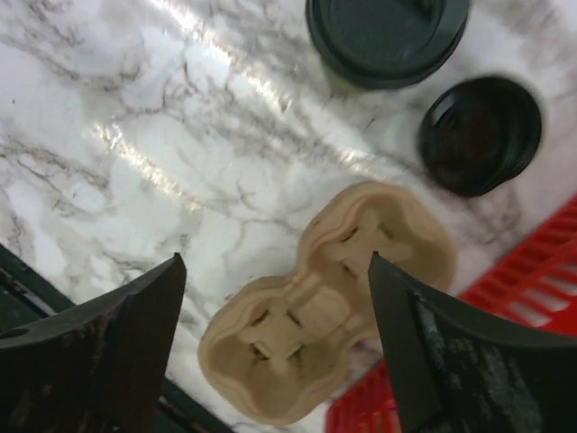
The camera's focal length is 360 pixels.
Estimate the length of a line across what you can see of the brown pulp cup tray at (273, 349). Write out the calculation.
Real span ≈ 21.3 cm
Opposite edges: (226, 398), (425, 209)
Span in pixels = √((425 - 226)² + (398 - 209)²) = 274 px
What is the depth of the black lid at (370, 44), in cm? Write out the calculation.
Real span ≈ 7.8 cm
Opposite edges: (314, 44), (457, 44)
Span in pixels = 457 - 314 = 143 px
Depth = focal length · real span / span in pixels = 360 · 7.8 / 143 = 19.6 cm
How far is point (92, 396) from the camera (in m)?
0.078
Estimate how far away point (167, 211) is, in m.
0.327
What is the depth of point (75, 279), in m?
0.341
